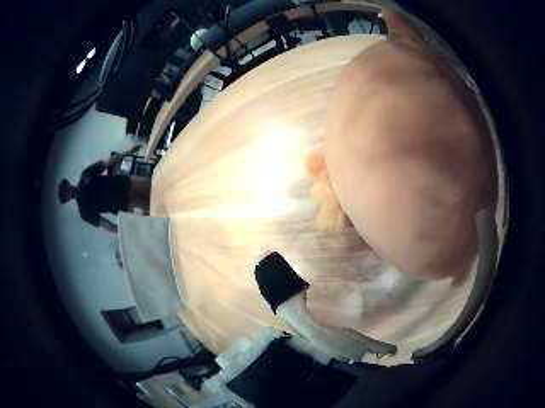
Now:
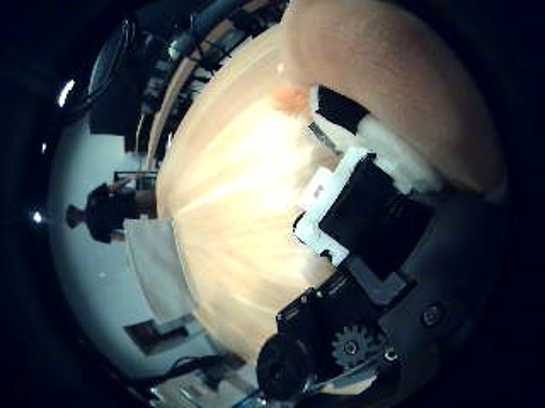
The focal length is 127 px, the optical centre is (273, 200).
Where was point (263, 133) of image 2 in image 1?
[288, 168]
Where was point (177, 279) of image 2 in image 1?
[167, 279]
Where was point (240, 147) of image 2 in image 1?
[261, 174]
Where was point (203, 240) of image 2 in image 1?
[203, 250]
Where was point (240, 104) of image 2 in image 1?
[266, 127]
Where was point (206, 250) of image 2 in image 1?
[205, 261]
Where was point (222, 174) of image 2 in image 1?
[235, 194]
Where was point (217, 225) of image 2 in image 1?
[222, 241]
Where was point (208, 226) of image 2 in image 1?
[211, 240]
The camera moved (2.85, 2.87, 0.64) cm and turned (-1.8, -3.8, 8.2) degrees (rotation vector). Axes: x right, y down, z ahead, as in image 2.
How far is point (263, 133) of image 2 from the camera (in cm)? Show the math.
Match in image 1: (288, 168)
Lens distortion: too large to triangulate
Depth ≈ 11.8 cm
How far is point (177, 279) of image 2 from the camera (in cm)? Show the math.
Match in image 1: (167, 279)
Lens distortion: too large to triangulate
Depth ≈ 29.2 cm
